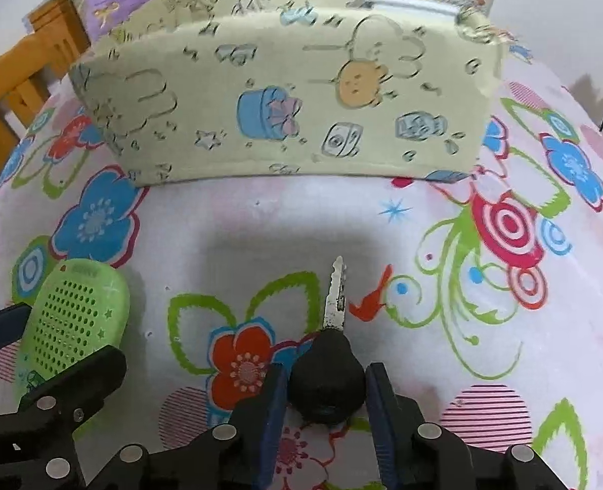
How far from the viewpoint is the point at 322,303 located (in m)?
0.140

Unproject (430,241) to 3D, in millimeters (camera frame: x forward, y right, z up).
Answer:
(153, 67, 3)

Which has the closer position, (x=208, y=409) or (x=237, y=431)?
(x=237, y=431)

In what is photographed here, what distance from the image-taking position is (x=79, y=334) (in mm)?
110

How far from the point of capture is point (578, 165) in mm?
189

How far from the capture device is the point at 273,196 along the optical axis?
0.171 m

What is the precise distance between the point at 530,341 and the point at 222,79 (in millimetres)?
191

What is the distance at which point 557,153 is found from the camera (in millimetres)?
193

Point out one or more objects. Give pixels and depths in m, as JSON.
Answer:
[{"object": "key", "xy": [327, 378], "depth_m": 0.111}]

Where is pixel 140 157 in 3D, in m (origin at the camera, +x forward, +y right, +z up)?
(0.155, -0.090, 0.052)

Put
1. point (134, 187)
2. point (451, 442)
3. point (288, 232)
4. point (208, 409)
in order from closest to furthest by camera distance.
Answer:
point (451, 442)
point (208, 409)
point (288, 232)
point (134, 187)

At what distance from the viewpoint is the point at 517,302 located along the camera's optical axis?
0.440 ft

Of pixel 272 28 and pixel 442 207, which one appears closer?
pixel 272 28

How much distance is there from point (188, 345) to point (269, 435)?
0.073 meters

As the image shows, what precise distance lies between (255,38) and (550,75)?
0.430m

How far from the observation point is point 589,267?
141 millimetres

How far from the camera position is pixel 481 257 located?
0.148 metres

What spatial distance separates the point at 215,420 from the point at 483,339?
0.131 meters
